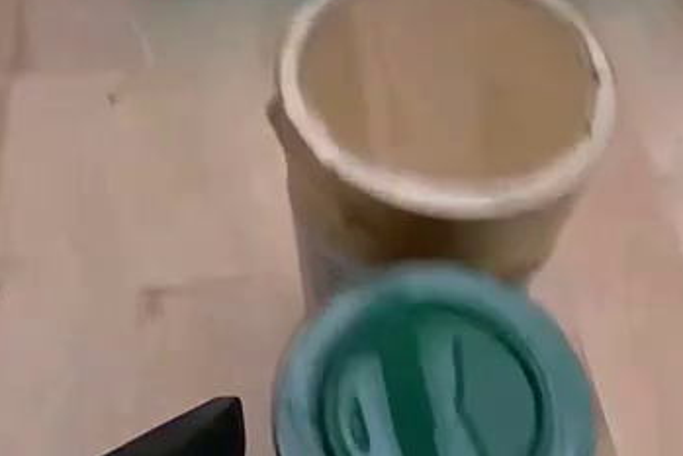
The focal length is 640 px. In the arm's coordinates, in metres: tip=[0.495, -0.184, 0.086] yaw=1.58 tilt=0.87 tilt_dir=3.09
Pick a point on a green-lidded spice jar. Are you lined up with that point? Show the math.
Green-lidded spice jar: at (437, 429)
Where the gripper would land if it went straight down: (464, 422)
Offset right in the picture ≈ -0.008 m
Offset up in the picture ≈ -0.010 m
Picture right, in the arm's axes = (cos(yaw), sin(yaw)) = (cos(1.58), sin(1.58)) = (-0.009, 1.000)
Picture up, in the arm's axes = (-sin(yaw), cos(yaw)) = (-1.000, -0.009)
Move = offset right * picture right + offset up * picture up = -0.008 * (-0.009, 1.000) + (-0.010) * (-1.000, -0.009) = (0.010, -0.008) m
Target = tip + move = (0.495, -0.184) + (0.010, -0.008) = (0.505, -0.192) m
Length of the move = sqrt(0.010^2 + (-0.008)^2) = 0.013 m
Lined up (within 0.02 m)? 0.013 < 0.02, so yes
